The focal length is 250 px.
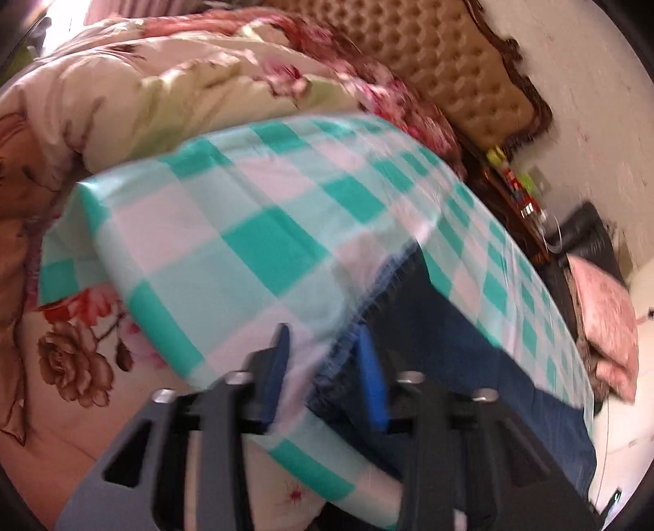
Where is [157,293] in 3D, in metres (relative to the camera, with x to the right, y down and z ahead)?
(-0.090, 0.013, 0.113)

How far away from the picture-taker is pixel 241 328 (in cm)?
12.7

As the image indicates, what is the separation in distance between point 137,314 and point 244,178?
0.13m

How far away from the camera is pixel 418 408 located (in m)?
0.06

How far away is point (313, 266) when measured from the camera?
171 millimetres

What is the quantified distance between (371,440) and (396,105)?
806 millimetres

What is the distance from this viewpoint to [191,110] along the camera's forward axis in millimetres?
258

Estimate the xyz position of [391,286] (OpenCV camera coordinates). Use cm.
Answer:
(4.4, 1.2, 16.5)

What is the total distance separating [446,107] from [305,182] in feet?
4.44

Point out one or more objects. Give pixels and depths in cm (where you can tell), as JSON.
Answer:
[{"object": "jeans", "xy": [461, 347], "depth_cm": 19.1}, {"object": "tufted headboard", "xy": [450, 61]}, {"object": "checked cloth", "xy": [254, 228], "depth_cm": 16.4}]

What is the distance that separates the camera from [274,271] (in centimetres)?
15.5

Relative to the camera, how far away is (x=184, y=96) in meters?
0.24

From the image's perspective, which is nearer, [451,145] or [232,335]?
[232,335]

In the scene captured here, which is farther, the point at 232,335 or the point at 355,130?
the point at 355,130

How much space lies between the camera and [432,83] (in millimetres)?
1017

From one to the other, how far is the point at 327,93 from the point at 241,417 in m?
0.52

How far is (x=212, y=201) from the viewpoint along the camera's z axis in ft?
0.52

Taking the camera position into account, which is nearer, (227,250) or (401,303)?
(227,250)
